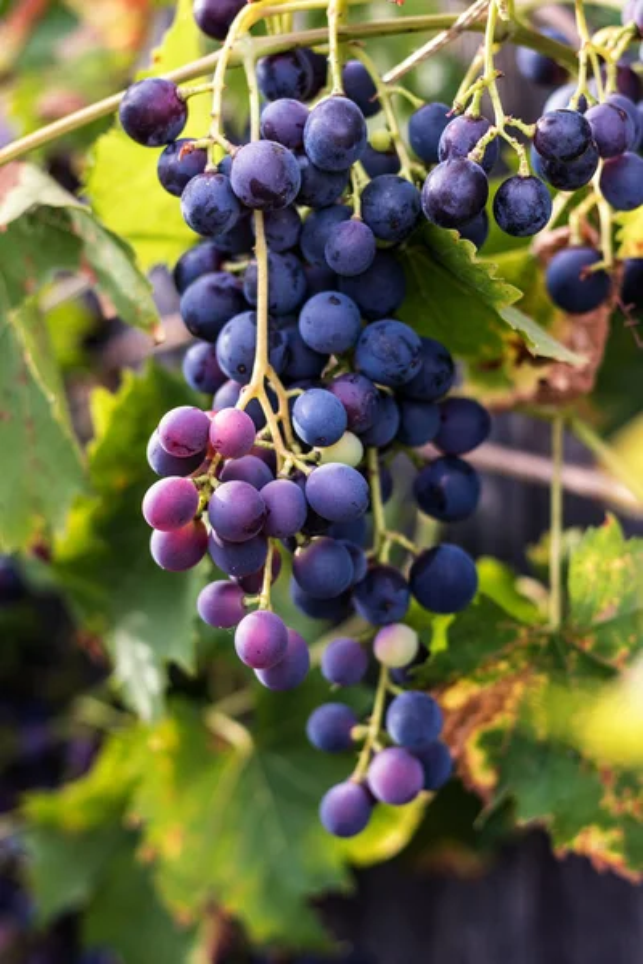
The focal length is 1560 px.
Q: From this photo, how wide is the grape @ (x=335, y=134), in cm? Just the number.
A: 1.3
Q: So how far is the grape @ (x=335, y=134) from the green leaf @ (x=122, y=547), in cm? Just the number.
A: 17.1
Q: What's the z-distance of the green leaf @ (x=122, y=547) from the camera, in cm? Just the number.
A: 45.2
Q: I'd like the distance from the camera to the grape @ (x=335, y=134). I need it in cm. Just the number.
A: 31.9
